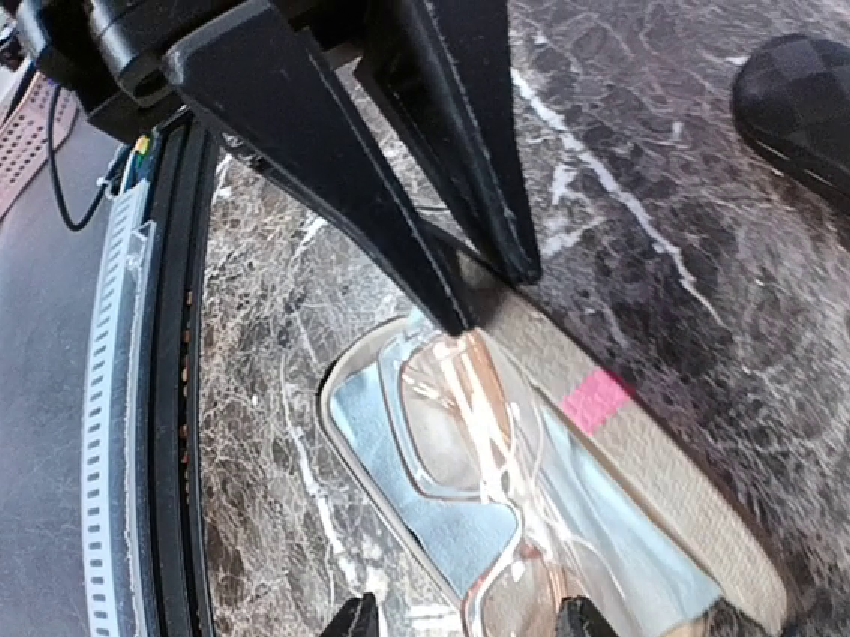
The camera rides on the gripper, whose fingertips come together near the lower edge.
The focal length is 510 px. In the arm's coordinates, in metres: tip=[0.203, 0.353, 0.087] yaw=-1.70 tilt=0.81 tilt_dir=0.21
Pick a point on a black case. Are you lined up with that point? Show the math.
Black case: pixel (828, 113)
Spot straight below the gripper: (544, 578)
Error right in the image ≈ 0.120 m
Error up in the image ≈ 0.143 m
Image right, in the arm's axes = (cos(yaw), sin(yaw)) = (cos(-1.70), sin(-1.70)) = (-0.129, -0.992)
Image up, in the arm's axes = (-sin(yaw), cos(yaw)) = (0.992, -0.129)
Move = error right * image right + error up * image up = 0.120 * (-0.129, -0.992) + 0.143 * (0.992, -0.129) = (0.126, -0.137) m
Goal = tip + move = (0.203, 0.353) + (0.126, -0.137) = (0.329, 0.216) m
Distance to move = sqrt(0.126^2 + (-0.137)^2) = 0.186 m
Lined up (within 0.02 m)? 0.186 >= 0.02, so no
